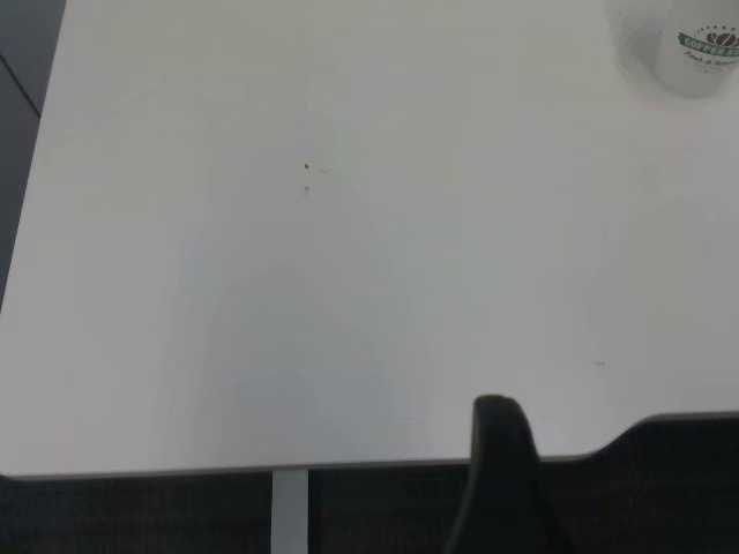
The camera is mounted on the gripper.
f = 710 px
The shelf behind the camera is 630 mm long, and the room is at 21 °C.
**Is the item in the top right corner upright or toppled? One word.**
Upright

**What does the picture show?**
A mostly bare white tabletop seen from above, with a printed paper cup in the top right corner and a dark shape at the bottom edge.

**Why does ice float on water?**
Ice is less dense than liquid water.

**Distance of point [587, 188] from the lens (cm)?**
55.1 centimeters

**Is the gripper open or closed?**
Can't tell for sure

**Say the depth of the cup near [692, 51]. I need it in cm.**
54.9 centimeters

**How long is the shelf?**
630 mm

